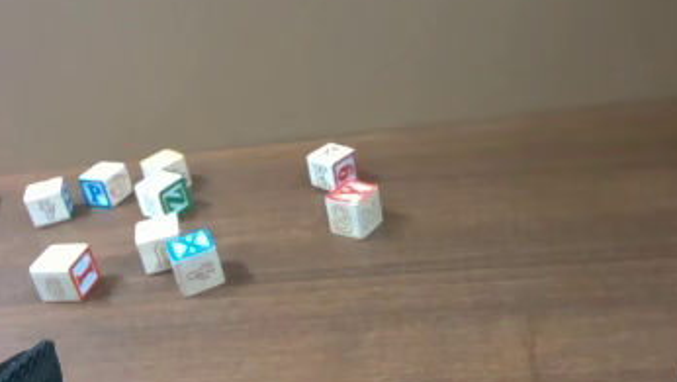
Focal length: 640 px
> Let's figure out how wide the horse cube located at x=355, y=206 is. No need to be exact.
41 mm.
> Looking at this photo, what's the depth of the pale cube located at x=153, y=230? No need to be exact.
461 mm.
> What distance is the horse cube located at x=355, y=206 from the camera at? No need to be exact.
458 mm.
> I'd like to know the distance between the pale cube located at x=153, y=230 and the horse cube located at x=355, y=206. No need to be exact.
148 mm.
